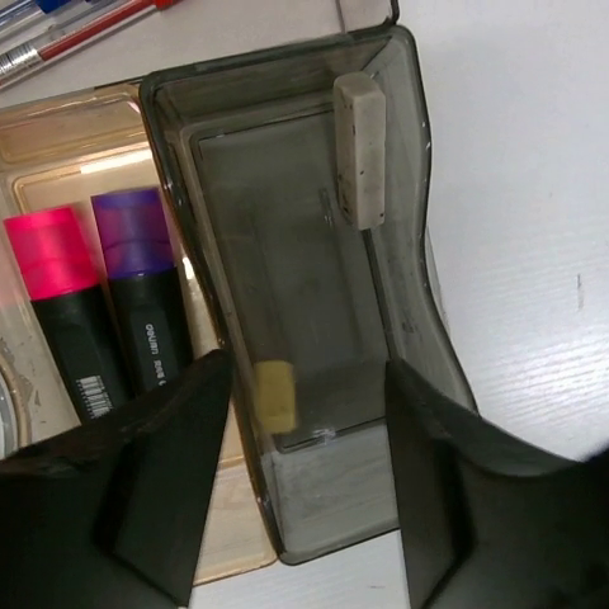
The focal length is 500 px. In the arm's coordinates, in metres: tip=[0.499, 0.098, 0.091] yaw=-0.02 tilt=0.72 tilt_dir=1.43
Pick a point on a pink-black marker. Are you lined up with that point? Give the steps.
Pink-black marker: at (47, 240)
Where the gripper would land if lowered vertically: (294, 320)
Error right in the picture ≈ -0.092 m
Error up in the picture ≈ 0.035 m
Picture right, in the arm's axes = (cos(yaw), sin(yaw)) = (cos(-0.02), sin(-0.02)) = (1.000, -0.020)
Picture up, in the arm's axes = (-sin(yaw), cos(yaw)) = (0.020, 1.000)
Move = error right · picture right + error up · picture up = -0.092 · (1.000, -0.020) + 0.035 · (0.020, 1.000) = (-0.091, 0.037) m
Target = tip + move = (0.499, 0.098) + (-0.091, 0.037) = (0.408, 0.135) m
Length of the move = √((-0.091)² + 0.037²) = 0.098 m
Lined up (within 0.02 m)? 0.098 ≥ 0.02, so no
